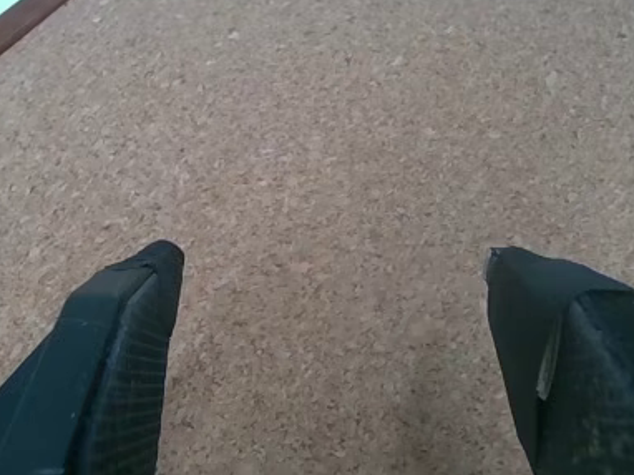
The front-to-back separation from point (x=583, y=188) back to point (x=498, y=87) is 1 in.
Checking point (x=35, y=135) against point (x=193, y=281), the farther from the camera turns out to be point (x=35, y=135).
The segment joining point (x=352, y=412) and point (x=35, y=135) has a length of 5 in.
Point (x=498, y=87) and point (x=224, y=221) sit about 4 in from each other.
Point (x=384, y=278) lies at roughly 6 in from the camera.
Between point (x=224, y=221) and point (x=352, y=412), the one more in the foreground is point (x=352, y=412).
Measured point to point, point (x=583, y=188) and point (x=193, y=281) are 4 in apart.
